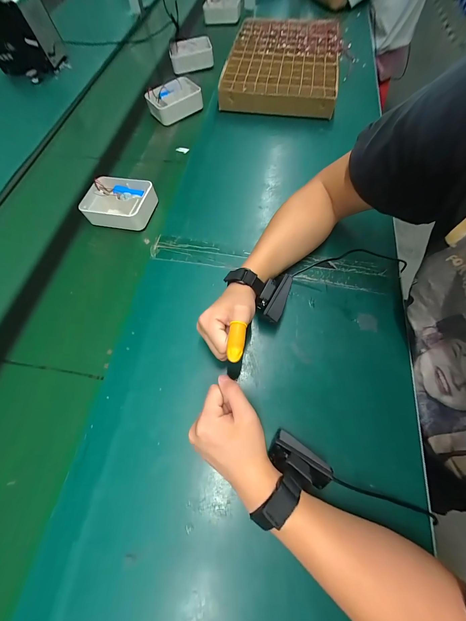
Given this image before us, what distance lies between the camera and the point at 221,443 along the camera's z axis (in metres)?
0.253

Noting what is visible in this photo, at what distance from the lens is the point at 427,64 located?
1.074m

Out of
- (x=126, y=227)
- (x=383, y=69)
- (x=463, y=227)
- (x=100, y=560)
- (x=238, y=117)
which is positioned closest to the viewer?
(x=463, y=227)

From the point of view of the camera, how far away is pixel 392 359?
34.8 cm

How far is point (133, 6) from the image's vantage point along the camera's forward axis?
0.908 metres

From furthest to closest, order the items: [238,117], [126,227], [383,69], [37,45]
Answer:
1. [383,69]
2. [37,45]
3. [238,117]
4. [126,227]

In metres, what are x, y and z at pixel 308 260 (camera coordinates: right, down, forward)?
(0.134, -0.088, 0.424)

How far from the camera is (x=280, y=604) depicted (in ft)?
0.840

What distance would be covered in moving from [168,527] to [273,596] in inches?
5.28

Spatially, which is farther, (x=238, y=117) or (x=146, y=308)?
(x=238, y=117)

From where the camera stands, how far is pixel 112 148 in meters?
0.565

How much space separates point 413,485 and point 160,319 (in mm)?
404

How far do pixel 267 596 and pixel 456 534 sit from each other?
0.416 m

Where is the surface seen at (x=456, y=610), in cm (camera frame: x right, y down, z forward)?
(18.6, 25.0, 19.8)

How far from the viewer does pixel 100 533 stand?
0.279m

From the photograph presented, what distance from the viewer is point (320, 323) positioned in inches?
14.95

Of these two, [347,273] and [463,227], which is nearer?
[463,227]

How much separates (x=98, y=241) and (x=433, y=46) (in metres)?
1.628

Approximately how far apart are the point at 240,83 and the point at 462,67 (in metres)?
0.546

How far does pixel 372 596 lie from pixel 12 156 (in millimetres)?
939

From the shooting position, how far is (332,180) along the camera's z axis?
367mm

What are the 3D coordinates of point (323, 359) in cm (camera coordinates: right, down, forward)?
(13.5, 7.3, 35.4)

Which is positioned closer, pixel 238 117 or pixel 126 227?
pixel 126 227
